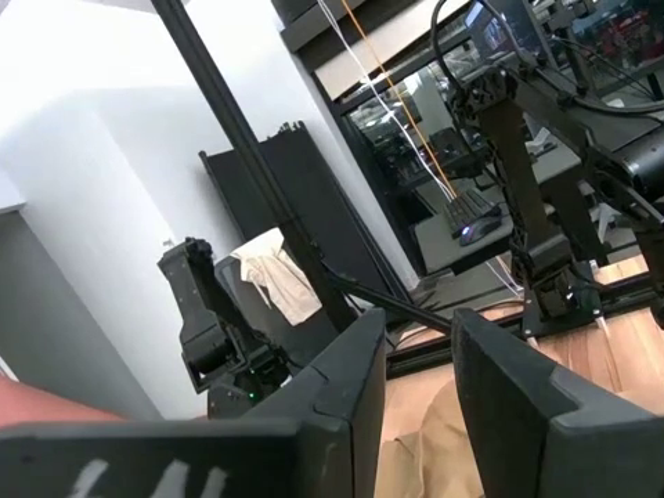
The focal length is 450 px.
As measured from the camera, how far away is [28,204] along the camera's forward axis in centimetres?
358.6

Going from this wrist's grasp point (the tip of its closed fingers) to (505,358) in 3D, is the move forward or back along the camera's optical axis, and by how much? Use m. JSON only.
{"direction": "back", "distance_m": 0.033}

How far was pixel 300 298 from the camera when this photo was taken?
208.9 centimetres

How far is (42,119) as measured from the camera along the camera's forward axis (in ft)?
10.796

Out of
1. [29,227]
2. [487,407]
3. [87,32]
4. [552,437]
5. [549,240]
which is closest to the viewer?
[552,437]

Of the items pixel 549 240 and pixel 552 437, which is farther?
pixel 549 240

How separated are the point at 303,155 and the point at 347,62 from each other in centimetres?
80.2

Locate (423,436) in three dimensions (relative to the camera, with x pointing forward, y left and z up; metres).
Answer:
(0.575, -0.121, -0.245)

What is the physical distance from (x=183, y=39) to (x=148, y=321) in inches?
122.11

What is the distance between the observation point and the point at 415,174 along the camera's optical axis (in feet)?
11.770

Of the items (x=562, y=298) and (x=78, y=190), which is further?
(x=78, y=190)

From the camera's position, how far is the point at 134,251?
3356mm

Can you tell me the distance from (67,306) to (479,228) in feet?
11.564

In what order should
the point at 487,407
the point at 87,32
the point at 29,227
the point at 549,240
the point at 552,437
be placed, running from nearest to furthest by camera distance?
the point at 552,437 < the point at 487,407 < the point at 549,240 < the point at 87,32 < the point at 29,227

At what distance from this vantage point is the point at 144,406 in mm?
3825

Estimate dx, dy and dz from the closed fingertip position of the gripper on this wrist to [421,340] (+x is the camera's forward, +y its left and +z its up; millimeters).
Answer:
(780, -158, -166)

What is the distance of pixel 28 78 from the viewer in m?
3.213

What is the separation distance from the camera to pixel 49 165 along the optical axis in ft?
11.142

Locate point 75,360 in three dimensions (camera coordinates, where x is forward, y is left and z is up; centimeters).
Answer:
(362.1, 193.0, -84.5)

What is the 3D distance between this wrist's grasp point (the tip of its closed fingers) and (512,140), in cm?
53.1

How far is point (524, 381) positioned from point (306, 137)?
3.642 m

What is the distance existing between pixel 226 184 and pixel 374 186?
116.1 centimetres

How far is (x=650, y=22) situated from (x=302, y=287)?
2828mm

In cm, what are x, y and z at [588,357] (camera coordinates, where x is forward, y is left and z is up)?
(58.2, -35.4, -15.0)

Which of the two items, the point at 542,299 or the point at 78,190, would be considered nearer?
the point at 542,299

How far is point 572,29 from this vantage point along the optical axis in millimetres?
1384

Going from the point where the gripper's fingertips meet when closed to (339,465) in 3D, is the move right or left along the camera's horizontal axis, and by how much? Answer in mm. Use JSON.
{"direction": "left", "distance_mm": 22}
